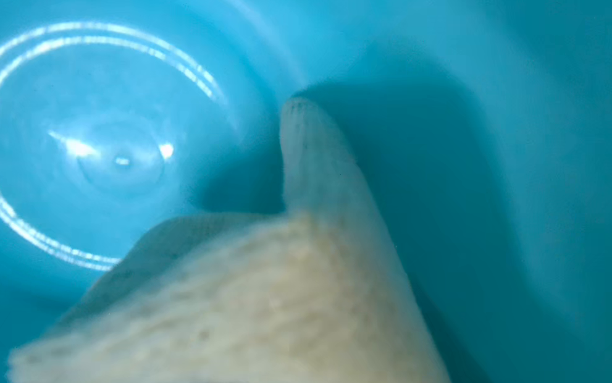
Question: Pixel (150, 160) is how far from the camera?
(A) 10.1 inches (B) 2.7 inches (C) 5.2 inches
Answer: (C)

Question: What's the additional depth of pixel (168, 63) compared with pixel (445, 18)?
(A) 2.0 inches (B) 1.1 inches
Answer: (A)

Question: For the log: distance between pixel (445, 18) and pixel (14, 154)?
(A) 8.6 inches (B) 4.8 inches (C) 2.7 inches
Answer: (B)

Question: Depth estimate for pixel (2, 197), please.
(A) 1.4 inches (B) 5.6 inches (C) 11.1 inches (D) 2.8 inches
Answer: (B)

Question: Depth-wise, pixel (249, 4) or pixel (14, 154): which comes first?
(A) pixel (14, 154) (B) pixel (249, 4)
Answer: (B)

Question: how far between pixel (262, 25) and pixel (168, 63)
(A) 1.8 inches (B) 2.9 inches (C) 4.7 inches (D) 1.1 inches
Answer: (D)

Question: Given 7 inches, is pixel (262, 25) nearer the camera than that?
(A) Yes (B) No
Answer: (A)

